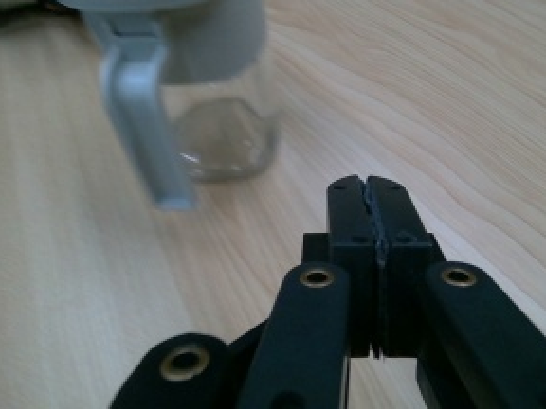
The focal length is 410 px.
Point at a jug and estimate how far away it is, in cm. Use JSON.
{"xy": [169, 6], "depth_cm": 14.9}
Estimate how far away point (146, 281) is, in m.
0.200
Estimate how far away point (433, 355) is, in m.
0.070
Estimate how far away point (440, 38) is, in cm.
33.6
